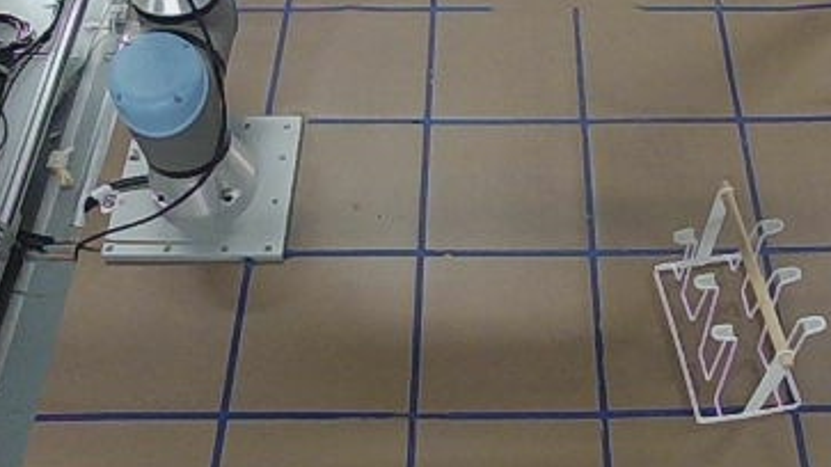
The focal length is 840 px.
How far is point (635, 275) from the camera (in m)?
1.158
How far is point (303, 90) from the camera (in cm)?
133.1
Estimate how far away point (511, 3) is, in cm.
142.9
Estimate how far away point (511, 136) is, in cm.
128.6
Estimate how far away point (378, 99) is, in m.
1.322
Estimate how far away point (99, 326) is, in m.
1.125
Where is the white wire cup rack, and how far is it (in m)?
(722, 291), 1.146 m
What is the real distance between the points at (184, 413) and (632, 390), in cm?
57.1
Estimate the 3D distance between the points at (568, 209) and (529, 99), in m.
0.215
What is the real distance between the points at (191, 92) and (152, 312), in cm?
30.8
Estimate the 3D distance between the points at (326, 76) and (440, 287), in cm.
43.6
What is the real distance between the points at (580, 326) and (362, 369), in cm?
29.2
